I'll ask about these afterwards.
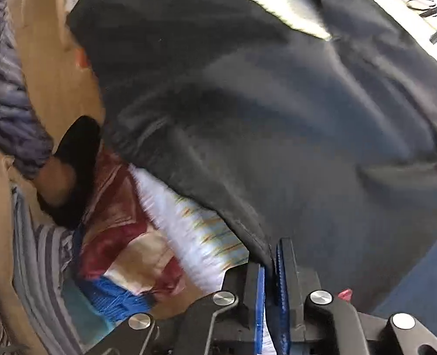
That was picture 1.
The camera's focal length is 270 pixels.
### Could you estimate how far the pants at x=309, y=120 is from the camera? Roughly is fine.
The z-distance from the camera to the pants at x=309, y=120 is 18 centimetres.

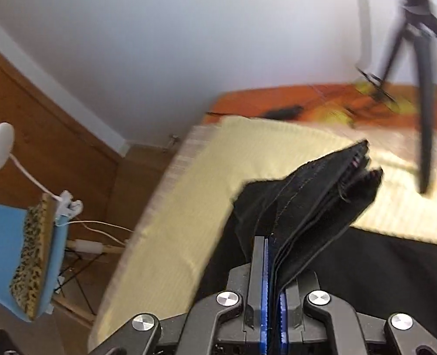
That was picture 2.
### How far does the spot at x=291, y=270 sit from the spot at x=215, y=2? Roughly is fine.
The actual distance between the spot at x=215, y=2 and the spot at x=291, y=270 is close to 37 centimetres.

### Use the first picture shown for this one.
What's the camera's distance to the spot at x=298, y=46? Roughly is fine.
The spot at x=298, y=46 is at a depth of 18 centimetres.

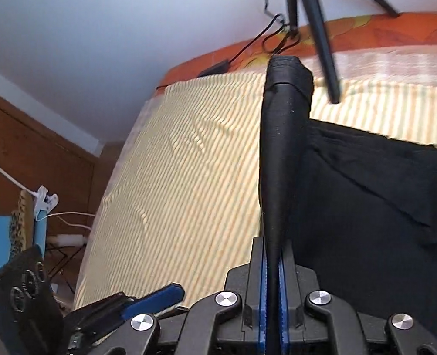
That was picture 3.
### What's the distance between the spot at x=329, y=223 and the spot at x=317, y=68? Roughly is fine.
The distance from the spot at x=329, y=223 to the spot at x=317, y=68 is 19 centimetres.

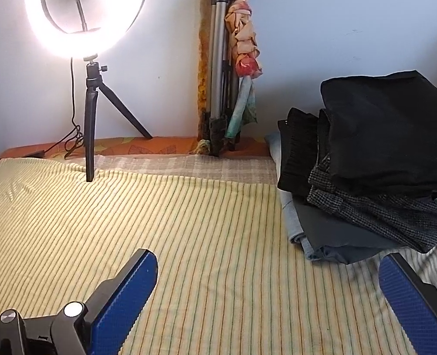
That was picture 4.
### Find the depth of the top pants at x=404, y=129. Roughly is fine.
Measured from the camera, the top pants at x=404, y=129 are 24 centimetres away.

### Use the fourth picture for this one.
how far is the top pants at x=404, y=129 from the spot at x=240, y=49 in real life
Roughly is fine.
A straight line from the spot at x=240, y=49 to the top pants at x=404, y=129 would be 27 centimetres long.

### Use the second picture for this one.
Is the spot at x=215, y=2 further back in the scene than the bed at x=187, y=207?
Nope

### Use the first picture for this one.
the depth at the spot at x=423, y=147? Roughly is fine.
The depth at the spot at x=423, y=147 is 18 centimetres.

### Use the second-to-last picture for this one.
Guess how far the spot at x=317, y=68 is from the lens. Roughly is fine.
The camera is separated from the spot at x=317, y=68 by 28 centimetres.

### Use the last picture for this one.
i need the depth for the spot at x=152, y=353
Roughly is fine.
From where the picture was taken, the spot at x=152, y=353 is about 21 centimetres away.

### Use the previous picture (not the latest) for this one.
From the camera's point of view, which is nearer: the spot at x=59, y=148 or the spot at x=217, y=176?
Of the spot at x=59, y=148 and the spot at x=217, y=176, the shallower in depth is the spot at x=217, y=176.

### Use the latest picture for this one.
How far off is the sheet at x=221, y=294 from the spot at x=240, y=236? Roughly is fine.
The 3D distance between the spot at x=240, y=236 and the sheet at x=221, y=294 comes to 8 centimetres.

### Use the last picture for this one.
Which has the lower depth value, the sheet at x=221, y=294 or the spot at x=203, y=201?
Measured from the camera, the closer of the sheet at x=221, y=294 and the spot at x=203, y=201 is the sheet at x=221, y=294.

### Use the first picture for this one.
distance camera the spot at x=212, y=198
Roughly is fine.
The range from the camera to the spot at x=212, y=198 is 13 centimetres.

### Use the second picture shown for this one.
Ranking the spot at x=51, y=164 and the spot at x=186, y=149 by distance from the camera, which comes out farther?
Of the spot at x=51, y=164 and the spot at x=186, y=149, the one farther from the camera is the spot at x=51, y=164.

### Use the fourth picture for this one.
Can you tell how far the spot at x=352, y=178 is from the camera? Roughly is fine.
The spot at x=352, y=178 has a depth from the camera of 22 centimetres.

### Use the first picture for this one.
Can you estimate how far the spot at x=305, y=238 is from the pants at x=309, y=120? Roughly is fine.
The segment joining the pants at x=309, y=120 and the spot at x=305, y=238 has a length of 8 centimetres.

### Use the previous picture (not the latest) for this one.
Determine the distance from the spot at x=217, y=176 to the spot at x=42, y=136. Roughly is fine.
Between the spot at x=217, y=176 and the spot at x=42, y=136, the distance is 152 centimetres.

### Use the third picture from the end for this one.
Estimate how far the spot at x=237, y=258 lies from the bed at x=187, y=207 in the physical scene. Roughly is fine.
The distance of the bed at x=187, y=207 from the spot at x=237, y=258 is about 14 centimetres.

